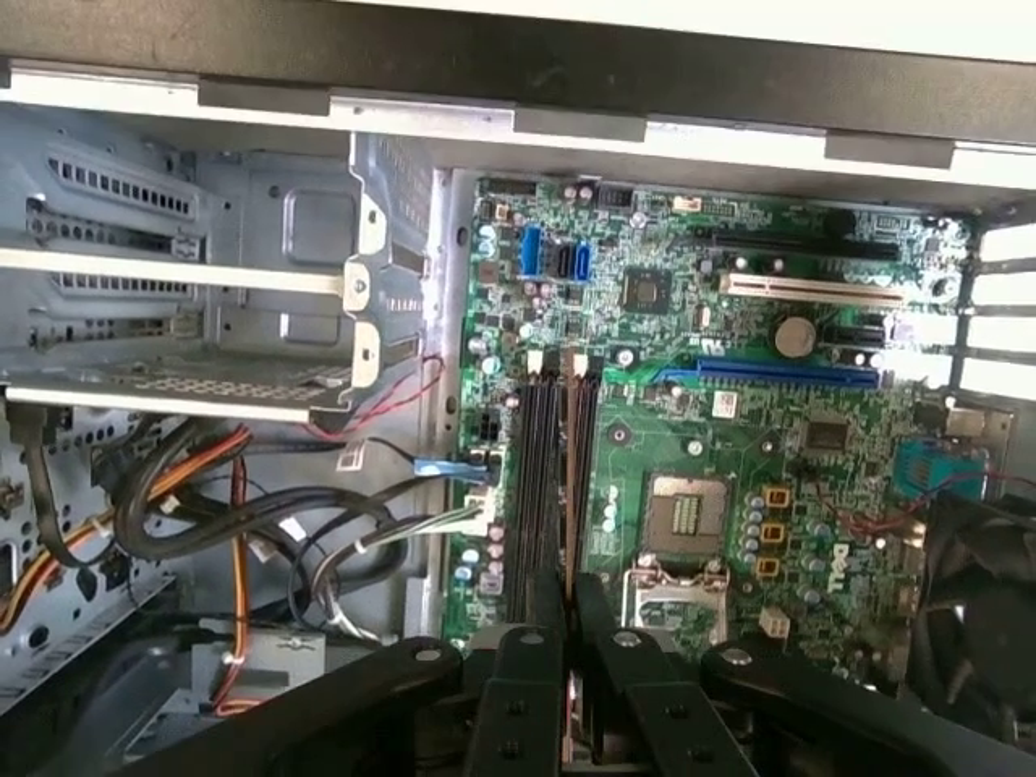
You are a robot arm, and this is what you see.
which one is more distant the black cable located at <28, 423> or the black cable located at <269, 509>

the black cable located at <269, 509>

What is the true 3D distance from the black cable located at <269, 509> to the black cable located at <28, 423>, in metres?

0.104 metres

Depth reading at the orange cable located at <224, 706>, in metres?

0.292 metres

